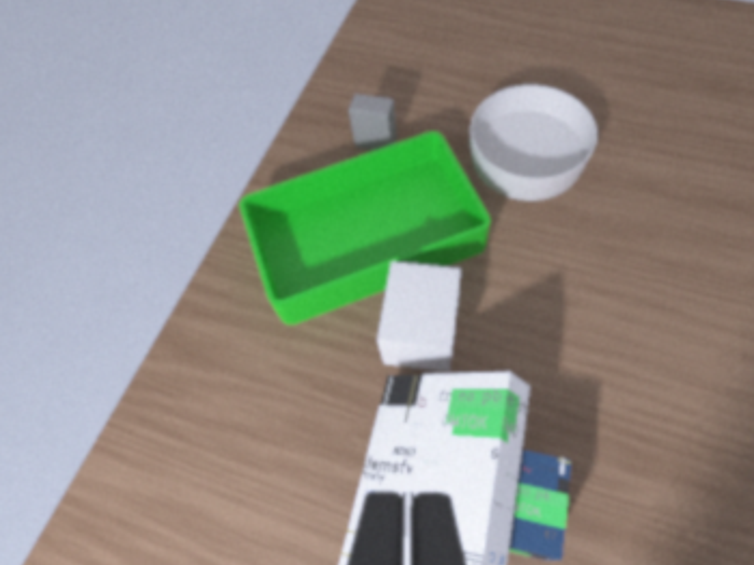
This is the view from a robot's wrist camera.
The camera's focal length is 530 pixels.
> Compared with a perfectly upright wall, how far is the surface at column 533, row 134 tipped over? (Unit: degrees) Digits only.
90
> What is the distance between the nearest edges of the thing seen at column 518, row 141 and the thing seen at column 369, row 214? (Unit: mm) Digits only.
24
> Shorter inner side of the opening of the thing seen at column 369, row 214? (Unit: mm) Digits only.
113
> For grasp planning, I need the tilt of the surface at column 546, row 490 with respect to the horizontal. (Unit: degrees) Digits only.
0
